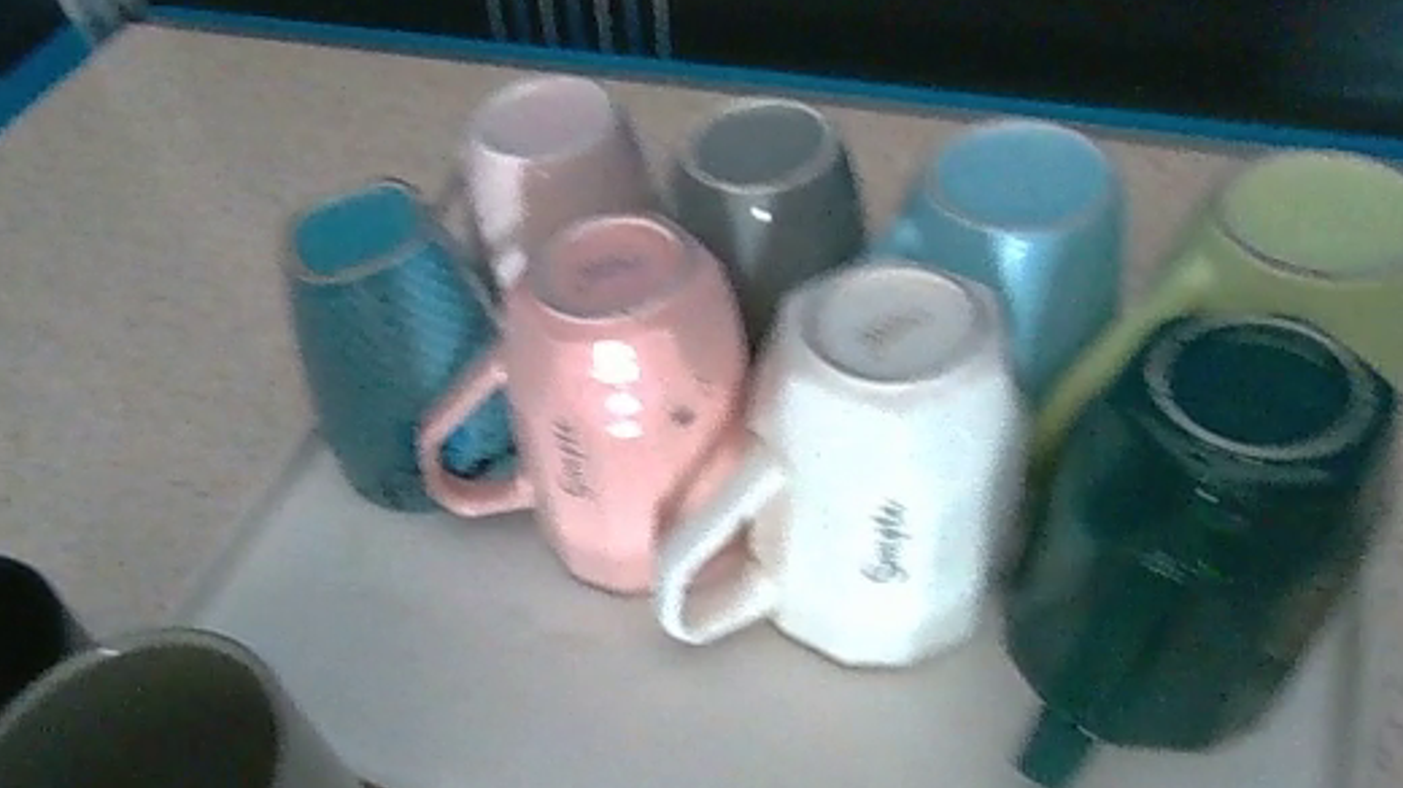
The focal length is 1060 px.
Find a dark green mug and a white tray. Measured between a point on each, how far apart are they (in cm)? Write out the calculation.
Dark green mug: pixel (1220, 492), depth ~ 23.9 cm
White tray: pixel (746, 781), depth ~ 32.8 cm
Offset across the image ~ 12.8 cm
Depth offset = 32.8 - 23.9 = 8.9 cm
Distance = sqrt(offset across the image**2 + depth offset**2) = sqrt(12.8**2 + 8.9**2) = 15.6 cm
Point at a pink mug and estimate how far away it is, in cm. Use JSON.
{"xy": [621, 362], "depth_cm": 29.8}
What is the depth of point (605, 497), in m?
0.34
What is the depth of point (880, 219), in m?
0.48
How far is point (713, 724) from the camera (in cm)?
34.1
